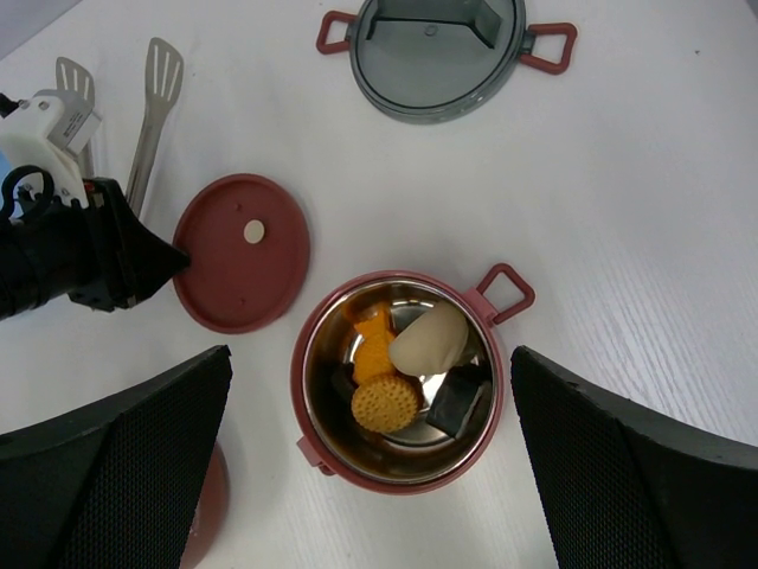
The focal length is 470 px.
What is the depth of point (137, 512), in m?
0.091
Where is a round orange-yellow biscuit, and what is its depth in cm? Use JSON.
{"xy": [385, 403], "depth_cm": 33.6}
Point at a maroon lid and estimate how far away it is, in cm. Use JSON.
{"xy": [243, 230], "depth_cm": 42.5}
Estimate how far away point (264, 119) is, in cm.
43.2
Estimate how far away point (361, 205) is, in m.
0.391
